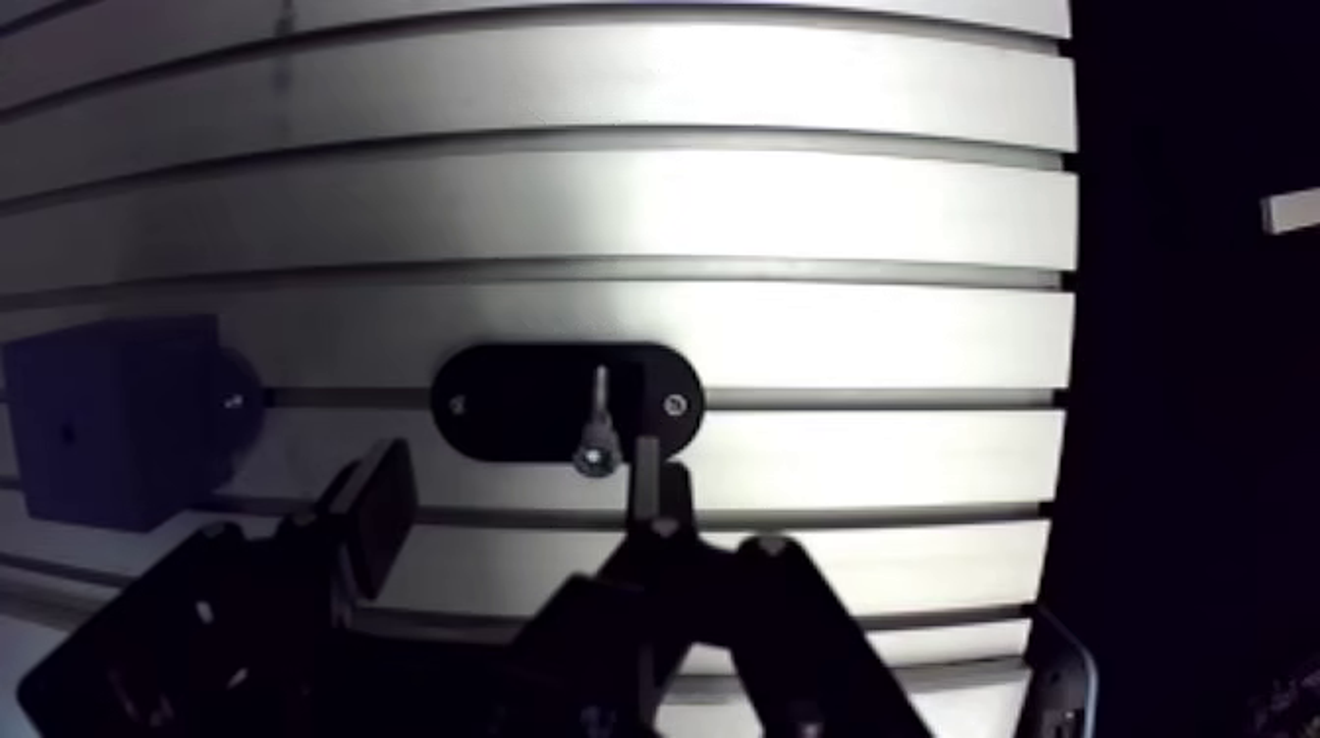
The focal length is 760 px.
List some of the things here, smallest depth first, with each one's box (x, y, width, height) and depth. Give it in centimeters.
- dark blue box: [2, 316, 259, 214], 22.3 cm
- white rectangular object: [0, 149, 1076, 145], 27.5 cm
- black oval mounting plate: [430, 343, 275, 120], 27.9 cm
- white rectangular object: [0, 283, 1072, 108], 28.3 cm
- white rectangular object: [224, 408, 839, 104], 29.3 cm
- white rectangular object: [0, 491, 279, 88], 31.1 cm

